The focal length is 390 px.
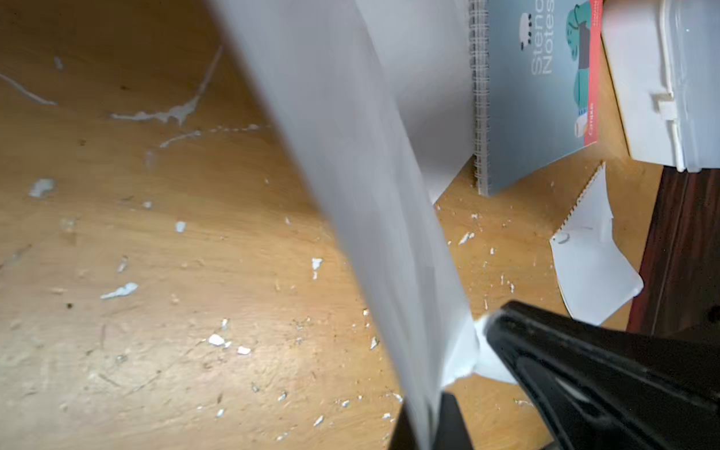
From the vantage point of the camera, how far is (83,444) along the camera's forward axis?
0.185 meters

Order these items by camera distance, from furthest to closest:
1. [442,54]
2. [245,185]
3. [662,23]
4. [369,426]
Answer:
[662,23] > [369,426] > [442,54] > [245,185]

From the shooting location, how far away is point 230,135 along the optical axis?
0.616 feet

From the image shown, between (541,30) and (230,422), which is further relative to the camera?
(541,30)

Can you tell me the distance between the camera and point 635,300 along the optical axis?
0.686 meters

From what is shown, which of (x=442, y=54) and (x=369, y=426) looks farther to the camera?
(x=369, y=426)

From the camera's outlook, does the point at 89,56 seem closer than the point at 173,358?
Yes

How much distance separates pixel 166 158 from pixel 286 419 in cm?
15.6

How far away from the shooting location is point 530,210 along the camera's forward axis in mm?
377

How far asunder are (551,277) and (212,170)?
399 millimetres

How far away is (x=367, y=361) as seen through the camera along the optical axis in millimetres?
277

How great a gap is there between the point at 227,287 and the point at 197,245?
2.5 cm

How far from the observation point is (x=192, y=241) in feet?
0.621

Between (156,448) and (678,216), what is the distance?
2.705 ft

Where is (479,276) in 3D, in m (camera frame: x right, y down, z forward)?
(0.110, 0.043, 0.342)

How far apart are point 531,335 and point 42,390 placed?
18.4 cm

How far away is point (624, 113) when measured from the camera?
454 mm

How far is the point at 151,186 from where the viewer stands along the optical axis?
0.572ft

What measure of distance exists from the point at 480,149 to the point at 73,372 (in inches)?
10.35

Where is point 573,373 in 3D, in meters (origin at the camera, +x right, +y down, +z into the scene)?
(0.070, 0.045, 0.121)

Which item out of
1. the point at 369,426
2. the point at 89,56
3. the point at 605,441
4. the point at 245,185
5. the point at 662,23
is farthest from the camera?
the point at 662,23

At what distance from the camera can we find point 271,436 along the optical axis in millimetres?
242

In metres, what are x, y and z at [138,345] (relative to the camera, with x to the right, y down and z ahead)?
(-0.093, 0.047, 0.188)
